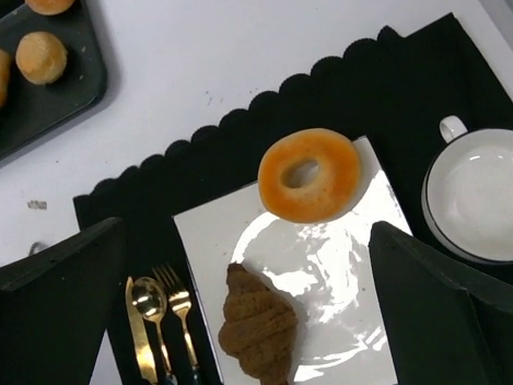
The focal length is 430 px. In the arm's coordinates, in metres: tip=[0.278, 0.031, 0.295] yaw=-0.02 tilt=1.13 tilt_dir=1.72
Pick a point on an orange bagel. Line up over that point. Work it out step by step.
Orange bagel: pixel (310, 174)
Spot straight below the gripper: (355, 259)
Error right in the picture ≈ -0.033 m
Error up in the picture ≈ 0.074 m
Picture right, in the arm's axes = (cos(yaw), sin(yaw)) = (cos(-0.02), sin(-0.02)) = (1.000, -0.020)
Picture up, in the arm's axes = (-sin(yaw), cos(yaw)) = (0.020, 1.000)
Move = error right × picture right + error up × picture up = -0.033 × (1.000, -0.020) + 0.074 × (0.020, 1.000) = (-0.032, 0.075) m
Goal = tip + move = (0.278, 0.031) + (-0.032, 0.075) = (0.246, 0.106) m
Distance to move = √((-0.032)² + 0.075²) = 0.082 m
Lined up before moving (within 0.02 m)? 0.082 ≥ 0.02, so no
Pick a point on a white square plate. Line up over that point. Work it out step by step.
White square plate: pixel (340, 277)
Spot straight below the gripper: (355, 259)
Error right in the picture ≈ -0.015 m
Error up in the picture ≈ -0.016 m
Picture right, in the arm's axes = (cos(yaw), sin(yaw)) = (cos(-0.02), sin(-0.02)) = (1.000, -0.020)
Picture up, in the arm's axes = (-sin(yaw), cos(yaw)) = (0.020, 1.000)
Move = error right × picture right + error up × picture up = -0.015 × (1.000, -0.020) + (-0.016) × (0.020, 1.000) = (-0.015, -0.016) m
Goal = tip + move = (0.278, 0.031) + (-0.015, -0.016) = (0.263, 0.015) m
Distance to move = √((-0.015)² + (-0.016)²) = 0.022 m
Lined up before moving (within 0.02 m)? 0.022 ≥ 0.02, so no
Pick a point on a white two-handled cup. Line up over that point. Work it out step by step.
White two-handled cup: pixel (499, 189)
Spot straight below the gripper: (355, 259)
Error right in the picture ≈ 0.122 m
Error up in the picture ≈ 0.055 m
Picture right, in the arm's axes = (cos(yaw), sin(yaw)) = (cos(-0.02), sin(-0.02)) = (1.000, -0.020)
Picture up, in the arm's axes = (-sin(yaw), cos(yaw)) = (0.020, 1.000)
Move = error right × picture right + error up × picture up = 0.122 × (1.000, -0.020) + 0.055 × (0.020, 1.000) = (0.123, 0.053) m
Goal = tip + move = (0.278, 0.031) + (0.123, 0.053) = (0.401, 0.084) m
Distance to move = √(0.123² + 0.053²) = 0.134 m
Lined up before moving (within 0.02 m)? 0.134 ≥ 0.02, so no
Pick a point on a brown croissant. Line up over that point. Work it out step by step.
Brown croissant: pixel (258, 329)
Spot straight below the gripper: (355, 259)
Error right in the picture ≈ -0.080 m
Error up in the picture ≈ -0.061 m
Picture right, in the arm's axes = (cos(yaw), sin(yaw)) = (cos(-0.02), sin(-0.02)) = (1.000, -0.020)
Picture up, in the arm's axes = (-sin(yaw), cos(yaw)) = (0.020, 1.000)
Move = error right × picture right + error up × picture up = -0.080 × (1.000, -0.020) + (-0.061) × (0.020, 1.000) = (-0.081, -0.059) m
Goal = tip + move = (0.278, 0.031) + (-0.081, -0.059) = (0.197, -0.028) m
Distance to move = √((-0.081)² + (-0.059)²) = 0.100 m
Lined up before moving (within 0.02 m)? 0.100 ≥ 0.02, so no
